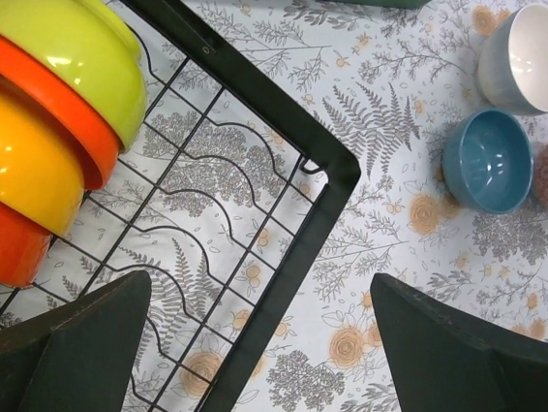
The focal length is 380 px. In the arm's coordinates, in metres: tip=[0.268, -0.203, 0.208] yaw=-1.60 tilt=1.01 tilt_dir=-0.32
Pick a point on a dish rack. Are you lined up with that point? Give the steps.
Dish rack: pixel (228, 130)
Where the gripper would land if lowered vertically: (170, 272)
Gap right in the image ≈ 0.047 m
Gap up in the image ≈ 0.127 m
Image right, in the arm's axes = (cos(yaw), sin(yaw)) = (cos(-1.60), sin(-1.60)) = (-0.029, -1.000)
Image up, in the arm's axes = (-sin(yaw), cos(yaw)) = (1.000, -0.029)
Move = gap right × image right + gap up × image up = 0.047 × (-0.029, -1.000) + 0.127 × (1.000, -0.029) = (0.126, -0.051) m
Target = tip + move = (0.268, -0.203) + (0.126, -0.051) = (0.394, -0.254) m
Length of the move = √(0.126² + (-0.051)²) = 0.136 m
Lined up (within 0.02 m)? 0.136 ≥ 0.02, so no
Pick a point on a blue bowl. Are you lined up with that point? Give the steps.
Blue bowl: pixel (487, 154)
Where the gripper would land if lowered vertically: (170, 272)
Gap right in the image ≈ 0.359 m
Gap up in the image ≈ 0.137 m
Image right, in the arm's axes = (cos(yaw), sin(yaw)) = (cos(-1.60), sin(-1.60)) = (-0.029, -1.000)
Image up, in the arm's axes = (-sin(yaw), cos(yaw)) = (1.000, -0.029)
Move = gap right × image right + gap up × image up = 0.359 × (-0.029, -1.000) + 0.137 × (1.000, -0.029) = (0.127, -0.363) m
Target = tip + move = (0.268, -0.203) + (0.127, -0.363) = (0.395, -0.566) m
Length of the move = √(0.127² + (-0.363)²) = 0.385 m
Lined up (within 0.02 m)? 0.385 ≥ 0.02, so no
